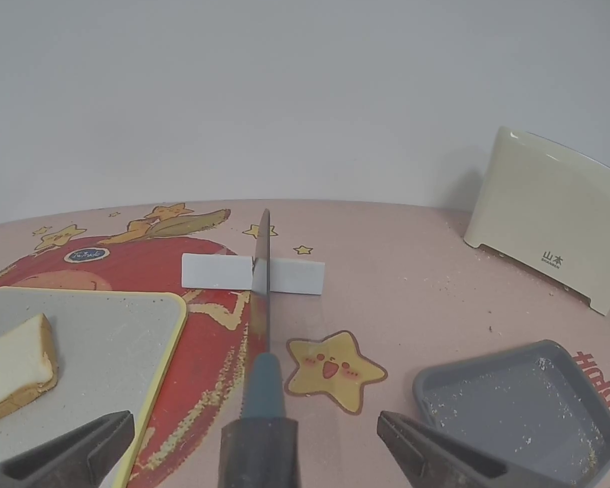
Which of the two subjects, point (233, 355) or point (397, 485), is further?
point (233, 355)

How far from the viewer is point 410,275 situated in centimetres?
25.2

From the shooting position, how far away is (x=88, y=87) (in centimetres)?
30.0

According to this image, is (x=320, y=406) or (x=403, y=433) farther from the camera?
(x=320, y=406)

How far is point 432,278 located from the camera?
0.252 m

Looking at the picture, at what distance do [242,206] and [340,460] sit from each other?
1.166 ft

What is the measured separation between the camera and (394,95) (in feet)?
1.258

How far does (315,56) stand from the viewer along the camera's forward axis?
34.6 cm

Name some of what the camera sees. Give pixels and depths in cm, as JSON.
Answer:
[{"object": "knife", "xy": [265, 392], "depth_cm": 6.8}]

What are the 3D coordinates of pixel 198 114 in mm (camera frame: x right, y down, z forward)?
(-152, -201, 357)

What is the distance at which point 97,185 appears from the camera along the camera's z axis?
0.369 meters

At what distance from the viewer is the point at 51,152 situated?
32.4 cm

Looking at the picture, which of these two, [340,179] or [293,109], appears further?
[340,179]

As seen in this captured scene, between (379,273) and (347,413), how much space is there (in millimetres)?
152

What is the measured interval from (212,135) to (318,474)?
0.420 m

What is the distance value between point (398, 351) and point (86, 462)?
177 millimetres

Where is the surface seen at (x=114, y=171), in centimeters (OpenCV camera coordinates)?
(-31.3, -13.6, 36.7)

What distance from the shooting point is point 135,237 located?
284 mm
